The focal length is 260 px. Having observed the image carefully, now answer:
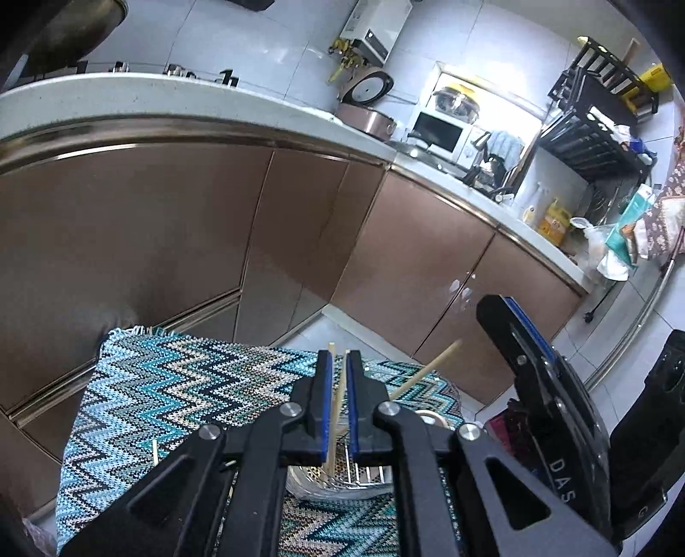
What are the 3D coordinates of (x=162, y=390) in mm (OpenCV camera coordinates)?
(-222, 129, 260)

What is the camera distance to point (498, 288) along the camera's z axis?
82.9cm

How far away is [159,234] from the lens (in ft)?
0.969

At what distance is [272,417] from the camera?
0.243 feet

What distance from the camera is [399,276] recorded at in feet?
3.281

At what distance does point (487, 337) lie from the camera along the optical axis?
0.902 metres

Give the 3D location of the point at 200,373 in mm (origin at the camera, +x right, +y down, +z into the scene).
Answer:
(-186, 114, 305)

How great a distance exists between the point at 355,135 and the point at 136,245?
522mm

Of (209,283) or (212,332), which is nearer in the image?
(209,283)

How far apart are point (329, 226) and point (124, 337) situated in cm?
61.0

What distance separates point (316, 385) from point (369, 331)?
108.1cm

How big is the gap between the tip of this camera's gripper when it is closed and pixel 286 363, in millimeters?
263

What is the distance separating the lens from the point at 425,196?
85.2 centimetres

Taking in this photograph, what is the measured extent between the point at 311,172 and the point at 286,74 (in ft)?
2.464

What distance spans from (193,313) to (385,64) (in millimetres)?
1624

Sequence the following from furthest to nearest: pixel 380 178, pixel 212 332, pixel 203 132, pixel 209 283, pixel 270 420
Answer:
pixel 380 178 → pixel 212 332 → pixel 209 283 → pixel 203 132 → pixel 270 420

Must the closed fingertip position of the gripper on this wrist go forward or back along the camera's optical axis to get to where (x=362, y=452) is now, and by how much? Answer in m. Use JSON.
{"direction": "back", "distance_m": 0.064}

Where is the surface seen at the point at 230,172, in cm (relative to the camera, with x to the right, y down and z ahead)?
(-16.3, -17.5, 34.5)

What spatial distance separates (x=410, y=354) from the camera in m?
1.092

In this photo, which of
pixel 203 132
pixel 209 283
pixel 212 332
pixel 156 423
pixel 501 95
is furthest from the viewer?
pixel 501 95

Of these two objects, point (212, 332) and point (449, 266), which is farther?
point (449, 266)

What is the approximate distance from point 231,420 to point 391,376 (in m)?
0.271

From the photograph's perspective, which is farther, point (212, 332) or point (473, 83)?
point (473, 83)

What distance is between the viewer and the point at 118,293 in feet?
0.893

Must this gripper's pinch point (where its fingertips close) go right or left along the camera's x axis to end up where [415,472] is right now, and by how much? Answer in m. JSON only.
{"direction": "right", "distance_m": 0.020}

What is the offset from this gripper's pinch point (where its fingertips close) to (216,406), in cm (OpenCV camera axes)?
(-15.2, 11.2, 14.8)

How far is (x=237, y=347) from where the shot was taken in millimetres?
364
